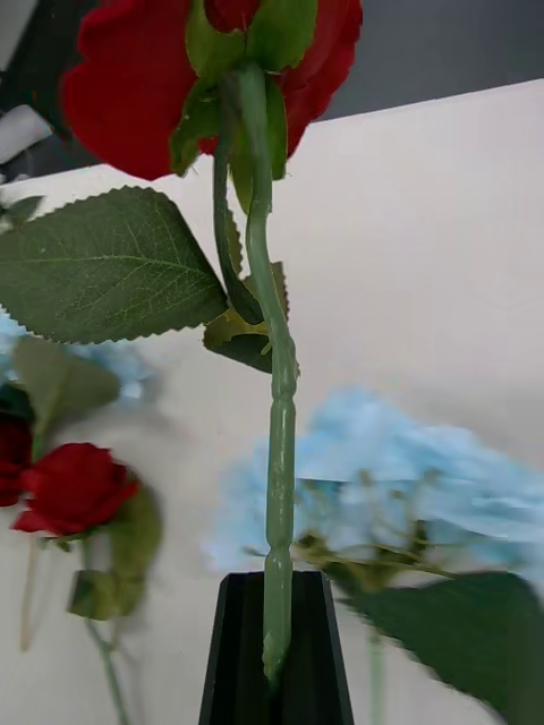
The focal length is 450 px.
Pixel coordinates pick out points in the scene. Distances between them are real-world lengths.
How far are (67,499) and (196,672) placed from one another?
0.147 metres

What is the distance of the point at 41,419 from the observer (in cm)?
38.2

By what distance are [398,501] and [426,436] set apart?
0.111 ft

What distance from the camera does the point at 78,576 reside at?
32.0cm

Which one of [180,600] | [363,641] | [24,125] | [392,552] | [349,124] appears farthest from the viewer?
[24,125]

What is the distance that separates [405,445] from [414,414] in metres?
0.080

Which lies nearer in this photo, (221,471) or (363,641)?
(363,641)

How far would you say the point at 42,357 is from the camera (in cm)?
34.2

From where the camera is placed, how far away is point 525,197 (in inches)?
11.92

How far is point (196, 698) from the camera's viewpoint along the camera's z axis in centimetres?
29.0

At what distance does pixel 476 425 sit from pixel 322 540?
12.2 cm

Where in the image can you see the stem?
(275, 454)

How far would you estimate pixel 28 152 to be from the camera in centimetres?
218.9

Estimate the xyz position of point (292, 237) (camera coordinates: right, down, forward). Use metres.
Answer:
(0.023, -0.107, 0.376)

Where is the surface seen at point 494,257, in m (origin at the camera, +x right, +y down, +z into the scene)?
(0.154, -0.072, 0.299)

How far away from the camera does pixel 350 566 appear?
0.221 metres

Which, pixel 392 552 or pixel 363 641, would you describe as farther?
pixel 363 641

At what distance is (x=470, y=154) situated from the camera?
1.083 feet
